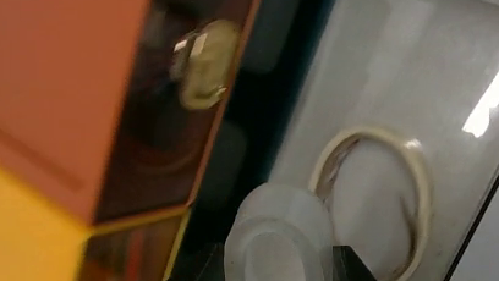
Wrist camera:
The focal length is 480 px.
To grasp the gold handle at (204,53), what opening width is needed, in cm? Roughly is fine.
I'd put it at 3 cm.
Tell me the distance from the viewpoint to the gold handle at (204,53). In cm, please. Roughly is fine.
Around 20 cm.
